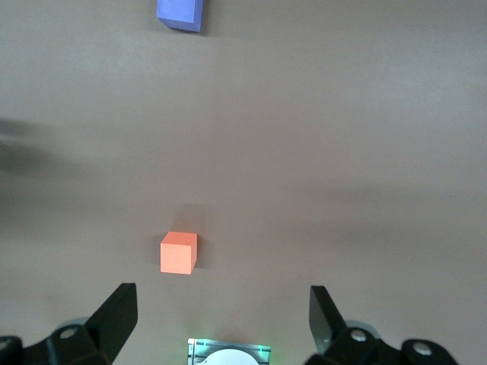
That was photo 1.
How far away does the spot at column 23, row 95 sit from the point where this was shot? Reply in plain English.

The distance from the camera to the spot at column 23, row 95 is 55.7 centimeters.

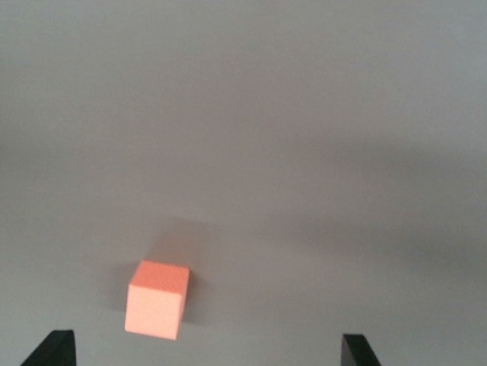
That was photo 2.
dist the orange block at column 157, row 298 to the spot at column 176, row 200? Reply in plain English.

Between the orange block at column 157, row 298 and the spot at column 176, row 200, the distance is 11.4 centimeters.

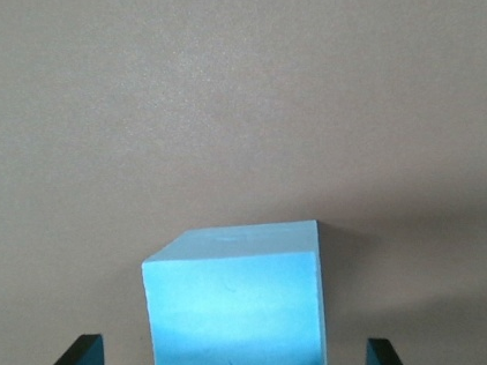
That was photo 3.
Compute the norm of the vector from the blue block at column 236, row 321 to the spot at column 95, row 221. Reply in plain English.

The direct distance between the blue block at column 236, row 321 and the spot at column 95, row 221 works out to 10.8 centimeters.

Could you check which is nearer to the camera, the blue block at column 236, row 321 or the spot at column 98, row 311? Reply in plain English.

Depth-wise, of the blue block at column 236, row 321 and the spot at column 98, row 311, the nearer is the blue block at column 236, row 321.

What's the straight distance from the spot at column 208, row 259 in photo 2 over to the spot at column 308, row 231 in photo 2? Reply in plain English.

Taking depth into account, the spot at column 208, row 259 in photo 2 and the spot at column 308, row 231 in photo 2 are 12.9 centimeters apart.

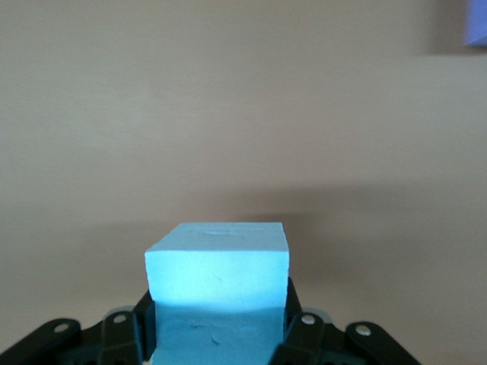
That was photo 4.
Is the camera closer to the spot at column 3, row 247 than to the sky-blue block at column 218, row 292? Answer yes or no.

no

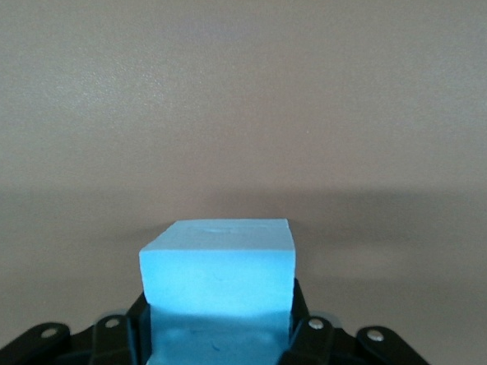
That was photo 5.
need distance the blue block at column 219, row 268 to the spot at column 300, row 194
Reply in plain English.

Going straight from the blue block at column 219, row 268 to the spot at column 300, row 194 covers 7.3 centimeters.

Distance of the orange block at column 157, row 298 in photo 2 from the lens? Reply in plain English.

The estimated depth of the orange block at column 157, row 298 in photo 2 from the camera is 51.4 centimeters.

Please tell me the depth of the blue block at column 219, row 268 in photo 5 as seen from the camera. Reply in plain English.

From where the picture was taken, the blue block at column 219, row 268 in photo 5 is about 12.0 centimeters away.

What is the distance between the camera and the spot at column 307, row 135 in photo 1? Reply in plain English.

From where the picture was taken, the spot at column 307, row 135 in photo 1 is about 56.4 centimeters away.

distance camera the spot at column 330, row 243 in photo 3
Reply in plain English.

Seen from the camera, the spot at column 330, row 243 in photo 3 lies at a depth of 20.6 centimeters.

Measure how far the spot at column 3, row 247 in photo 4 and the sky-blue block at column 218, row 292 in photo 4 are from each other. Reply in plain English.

The direct distance between the spot at column 3, row 247 in photo 4 and the sky-blue block at column 218, row 292 in photo 4 works out to 29.8 centimeters.

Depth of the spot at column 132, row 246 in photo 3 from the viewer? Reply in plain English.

From where the picture was taken, the spot at column 132, row 246 in photo 3 is about 22.1 centimeters away.

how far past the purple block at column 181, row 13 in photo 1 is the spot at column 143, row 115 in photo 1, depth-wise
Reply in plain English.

The range offset of the spot at column 143, row 115 in photo 1 beyond the purple block at column 181, row 13 in photo 1 is 10.2 centimeters.

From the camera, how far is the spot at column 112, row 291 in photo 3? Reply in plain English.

Judging by eye, the spot at column 112, row 291 in photo 3 is 22.5 centimeters from the camera.

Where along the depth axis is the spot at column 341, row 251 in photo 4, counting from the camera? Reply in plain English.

The camera sees the spot at column 341, row 251 in photo 4 at a depth of 30.8 centimeters.

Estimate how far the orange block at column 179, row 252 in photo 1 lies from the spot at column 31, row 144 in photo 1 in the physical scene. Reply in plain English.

As the crow flies, the spot at column 31, row 144 in photo 1 to the orange block at column 179, row 252 in photo 1 is 36.6 centimeters.

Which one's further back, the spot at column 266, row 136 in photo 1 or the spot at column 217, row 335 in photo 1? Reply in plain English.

Between the spot at column 266, row 136 in photo 1 and the spot at column 217, row 335 in photo 1, the greater distance from the camera belongs to the spot at column 217, row 335 in photo 1.

